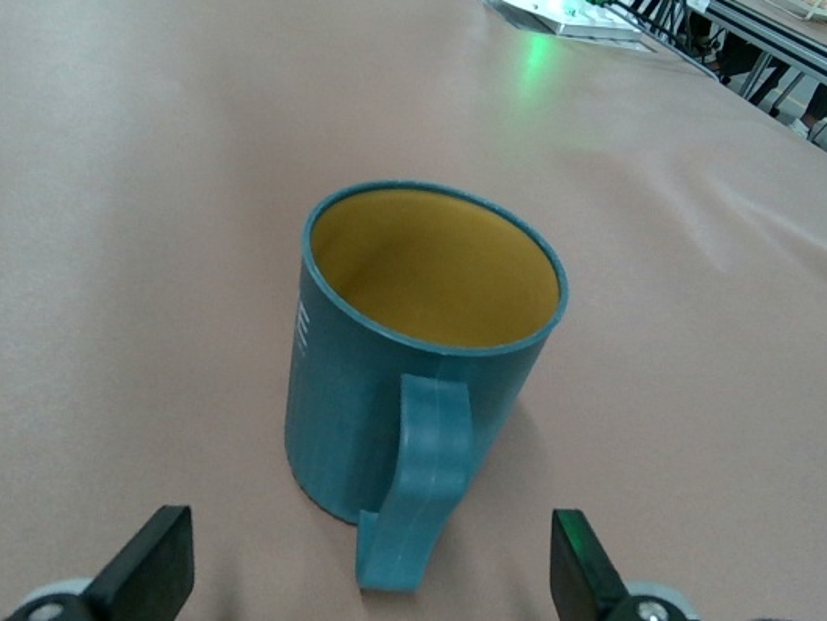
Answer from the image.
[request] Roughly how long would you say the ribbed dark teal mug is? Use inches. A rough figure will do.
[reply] It measures roughly 5 in.
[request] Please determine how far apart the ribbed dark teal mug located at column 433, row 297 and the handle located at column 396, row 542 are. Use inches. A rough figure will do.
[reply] About 4 in apart.
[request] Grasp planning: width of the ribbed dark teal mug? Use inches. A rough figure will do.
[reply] Just about 3 in.
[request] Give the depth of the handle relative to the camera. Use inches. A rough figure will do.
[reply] The handle sits about 6 in away.
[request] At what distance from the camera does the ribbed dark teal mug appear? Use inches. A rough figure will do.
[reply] Depth: 9 in.
